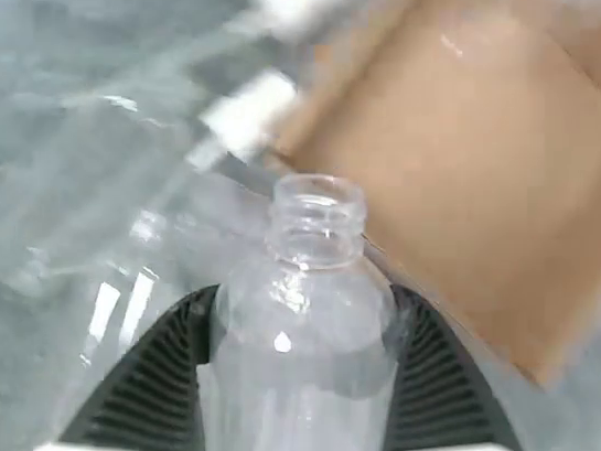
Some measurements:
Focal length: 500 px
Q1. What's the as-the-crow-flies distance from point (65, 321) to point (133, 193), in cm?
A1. Approximately 6.4 centimetres

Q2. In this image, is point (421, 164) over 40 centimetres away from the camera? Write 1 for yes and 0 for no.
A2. 0

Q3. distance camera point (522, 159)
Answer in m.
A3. Approximately 0.259 metres

